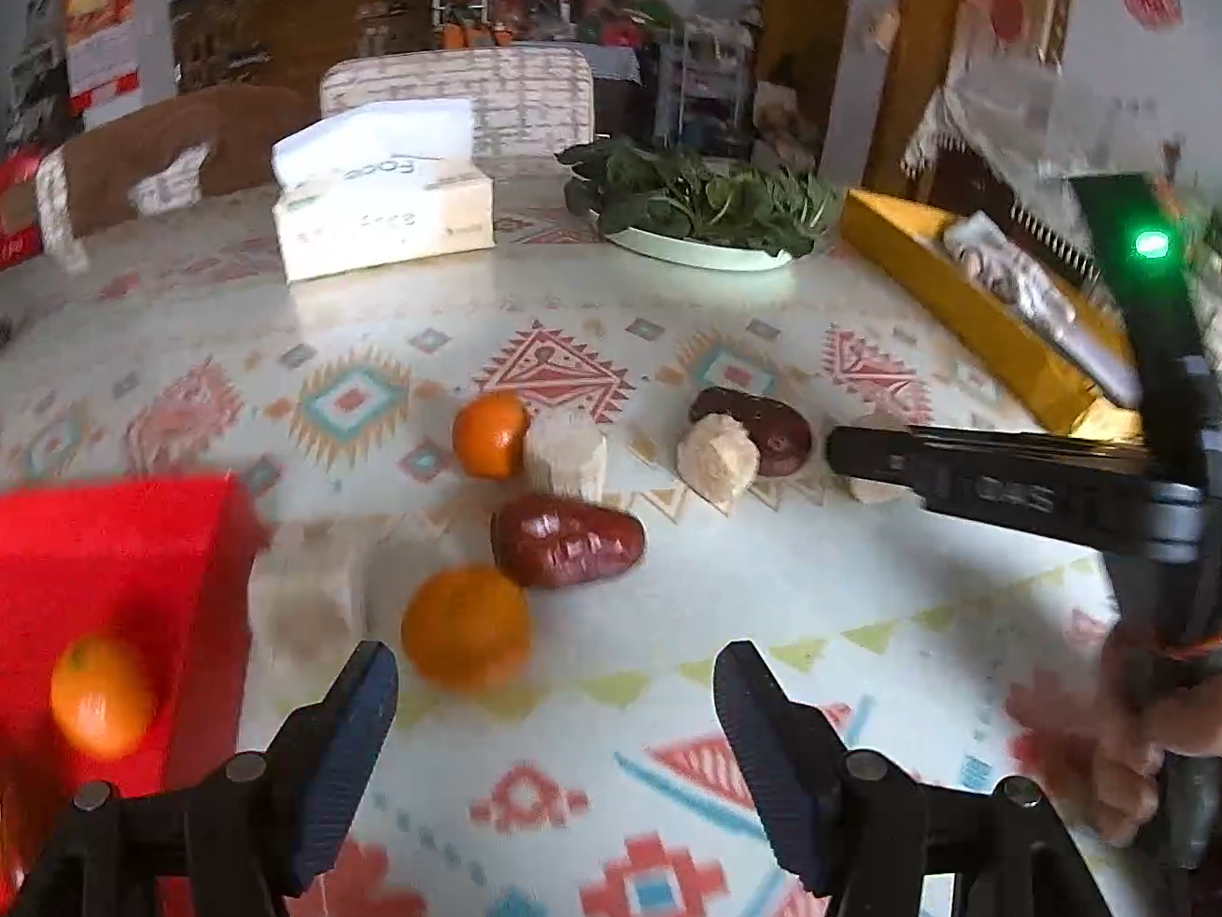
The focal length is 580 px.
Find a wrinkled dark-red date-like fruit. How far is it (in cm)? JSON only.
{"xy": [566, 541], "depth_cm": 16.6}
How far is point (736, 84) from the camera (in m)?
2.96
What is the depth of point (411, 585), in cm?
18.4
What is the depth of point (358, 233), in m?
0.32
